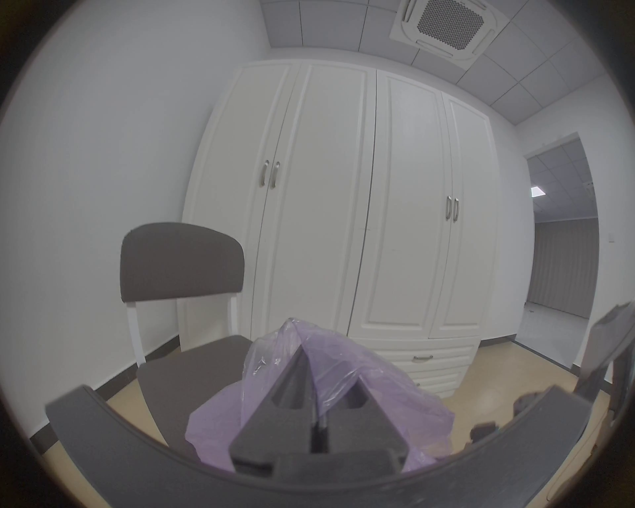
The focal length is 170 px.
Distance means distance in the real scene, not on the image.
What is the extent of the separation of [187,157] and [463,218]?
1443 mm

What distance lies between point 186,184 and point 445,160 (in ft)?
4.57

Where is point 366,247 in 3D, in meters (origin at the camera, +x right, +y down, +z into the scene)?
(0.190, -0.030, 0.642)

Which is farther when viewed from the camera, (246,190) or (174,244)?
(246,190)

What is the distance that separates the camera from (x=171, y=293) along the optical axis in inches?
14.30

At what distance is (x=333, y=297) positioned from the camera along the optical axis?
0.65 metres

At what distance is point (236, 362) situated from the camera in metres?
0.40

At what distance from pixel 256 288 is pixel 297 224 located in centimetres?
30.0

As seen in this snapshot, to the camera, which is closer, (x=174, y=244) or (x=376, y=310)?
(x=174, y=244)

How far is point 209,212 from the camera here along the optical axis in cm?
63.8

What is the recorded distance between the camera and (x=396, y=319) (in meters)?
0.66

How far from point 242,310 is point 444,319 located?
905 mm

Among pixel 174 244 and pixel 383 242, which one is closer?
pixel 174 244

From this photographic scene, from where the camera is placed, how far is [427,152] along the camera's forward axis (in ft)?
2.03

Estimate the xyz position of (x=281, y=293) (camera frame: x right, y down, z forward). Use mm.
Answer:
(-139, 149, 653)

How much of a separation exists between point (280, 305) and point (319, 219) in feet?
1.20

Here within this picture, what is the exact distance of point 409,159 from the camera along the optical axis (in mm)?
622

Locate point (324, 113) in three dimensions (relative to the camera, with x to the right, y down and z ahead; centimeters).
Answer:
(3.3, -61.4, 61.5)

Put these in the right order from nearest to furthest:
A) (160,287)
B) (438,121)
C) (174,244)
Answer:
(160,287), (174,244), (438,121)

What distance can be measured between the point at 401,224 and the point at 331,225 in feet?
0.93

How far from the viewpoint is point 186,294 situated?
1.327 ft

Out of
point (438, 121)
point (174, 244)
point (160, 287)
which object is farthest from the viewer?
point (438, 121)

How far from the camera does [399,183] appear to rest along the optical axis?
0.63 metres
